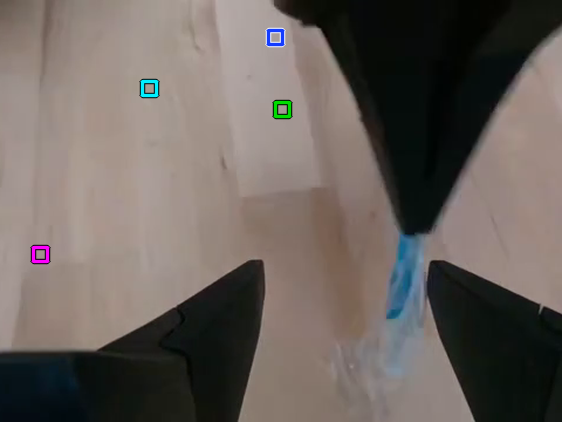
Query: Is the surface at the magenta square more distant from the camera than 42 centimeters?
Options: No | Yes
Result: No
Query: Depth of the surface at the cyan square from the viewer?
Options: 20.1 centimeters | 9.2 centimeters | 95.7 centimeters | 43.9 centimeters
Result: 20.1 centimeters
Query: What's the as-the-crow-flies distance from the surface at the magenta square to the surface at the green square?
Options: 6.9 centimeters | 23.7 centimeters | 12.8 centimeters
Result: 12.8 centimeters
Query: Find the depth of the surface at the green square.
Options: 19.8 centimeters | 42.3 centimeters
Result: 19.8 centimeters
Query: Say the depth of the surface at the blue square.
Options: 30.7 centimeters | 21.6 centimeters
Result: 21.6 centimeters
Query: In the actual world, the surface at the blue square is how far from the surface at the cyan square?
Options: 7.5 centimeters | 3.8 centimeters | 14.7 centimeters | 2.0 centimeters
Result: 7.5 centimeters
